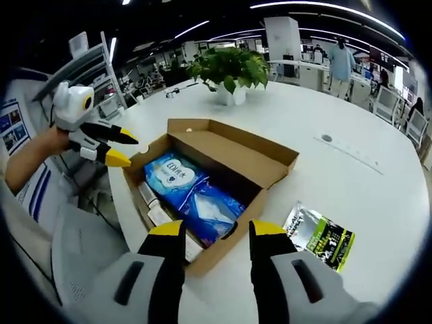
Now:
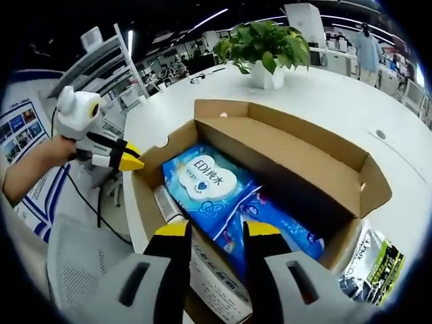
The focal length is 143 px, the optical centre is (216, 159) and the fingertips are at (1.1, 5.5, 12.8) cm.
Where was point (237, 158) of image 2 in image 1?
[196, 161]
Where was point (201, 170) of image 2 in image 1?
[171, 169]
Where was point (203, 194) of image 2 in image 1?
[172, 183]
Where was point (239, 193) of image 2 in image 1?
[196, 182]
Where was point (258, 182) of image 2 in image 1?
[207, 174]
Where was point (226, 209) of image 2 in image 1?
[186, 191]
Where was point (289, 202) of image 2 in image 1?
[227, 186]
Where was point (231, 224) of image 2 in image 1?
[189, 199]
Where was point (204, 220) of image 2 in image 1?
[172, 199]
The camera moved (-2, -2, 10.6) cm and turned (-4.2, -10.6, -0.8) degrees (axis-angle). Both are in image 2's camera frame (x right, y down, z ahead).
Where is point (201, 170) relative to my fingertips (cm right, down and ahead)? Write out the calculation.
In image 1: (171, 169)
Lens distortion: small
Corrected for the turn = (171, 169) rotated by (4.2, 10.6, 0.8) degrees = (199, 158)
Disparity in y = 158 - 170 = -12 px
Pixels from centre = 158 - 159 = -1 px
Depth = (focal length · move down - pixels from centre · move ahead) / disparity = (143 · (-2) - (-1) · 10.6) / (-12) = (-286 - (-10.6)) / (-12) = -275.4 / (-12) = 22.9 cm
Right of the camera = (x - centre x) · depth / focal length = (201 - 216) · 22.9 / 143 = -2.4 cm
Down from the camera = (y - centre y) · depth / focal length = (170 - 159) · 22.9 / 143 = 1.8 cm
From the fingertips = (right, down, depth) - fingertips = (-2.4, 1.8, 22.9) - (1.1, 5.5, 12.8) = (-3.5, -3.7, 10.1) cm
Between the fingers? no
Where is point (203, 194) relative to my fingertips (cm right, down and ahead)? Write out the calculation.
In image 1: (172, 183)
Lens distortion: too large to triangulate
Depth ≈ 19.6 cm
Right of the camera = (x - centre x) · depth / focal length = (203 - 216) · 19.6 / 143 = -1.8 cm
Down from the camera = (y - centre y) · depth / focal length = (194 - 159) · 19.6 / 143 = 4.8 cm
From the fingertips = (right, down, depth) - fingertips = (-1.8, 4.8, 19.6) - (1.1, 5.5, 12.8) = (-2.9, -0.7, 6.8) cm
Between the fingers? no
